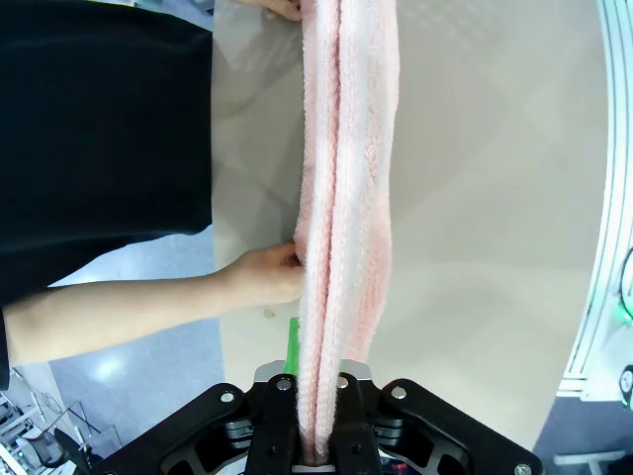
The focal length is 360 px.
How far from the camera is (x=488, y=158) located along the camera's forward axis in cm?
42.7

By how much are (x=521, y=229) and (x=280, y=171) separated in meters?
0.35

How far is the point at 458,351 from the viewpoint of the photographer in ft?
1.64

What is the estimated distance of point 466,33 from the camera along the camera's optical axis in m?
0.39

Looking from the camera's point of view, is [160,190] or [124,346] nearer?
[160,190]

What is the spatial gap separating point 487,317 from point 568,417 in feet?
4.92

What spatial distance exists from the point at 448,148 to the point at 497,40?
0.564ft

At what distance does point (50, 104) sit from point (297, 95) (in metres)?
0.33

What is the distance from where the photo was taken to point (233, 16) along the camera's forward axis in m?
0.49

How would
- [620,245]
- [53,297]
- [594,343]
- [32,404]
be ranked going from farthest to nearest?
[32,404] > [594,343] > [620,245] > [53,297]

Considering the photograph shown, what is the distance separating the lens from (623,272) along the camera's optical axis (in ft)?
1.64

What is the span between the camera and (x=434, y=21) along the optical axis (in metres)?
0.40

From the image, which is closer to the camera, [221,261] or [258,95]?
[258,95]

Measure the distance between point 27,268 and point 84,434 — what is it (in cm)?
354.2

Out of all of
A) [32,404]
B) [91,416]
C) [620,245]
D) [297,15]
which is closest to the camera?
[297,15]

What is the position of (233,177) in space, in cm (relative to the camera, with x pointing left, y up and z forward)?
(12.8, 10.5, 55.1)

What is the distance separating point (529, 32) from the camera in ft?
1.19

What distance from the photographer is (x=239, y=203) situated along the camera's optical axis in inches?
21.95

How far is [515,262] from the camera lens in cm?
44.4

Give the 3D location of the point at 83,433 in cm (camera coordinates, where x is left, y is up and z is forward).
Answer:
(227.1, -186.2, 263.9)

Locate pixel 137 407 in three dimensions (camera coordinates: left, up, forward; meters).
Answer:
(1.276, -1.175, 2.181)

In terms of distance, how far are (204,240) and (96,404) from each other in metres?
2.03

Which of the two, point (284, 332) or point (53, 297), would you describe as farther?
point (284, 332)
